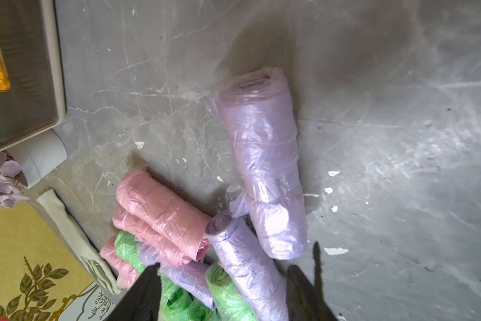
Question: What vertical offset, in the gripper frame, lies between the green roll near <203, 318> and the gripper's approach axis? Don't use digits.
Answer: Down: twenty-four centimetres

Question: Relative to the gripper, how far over to the left or right is the purple roll near <254, 273>? Don't use digits.
Answer: Right: three centimetres

Question: In the left-right direction, how far is the green roll near <203, 318> from the fingers? Don't use digits.
Answer: Left: two centimetres

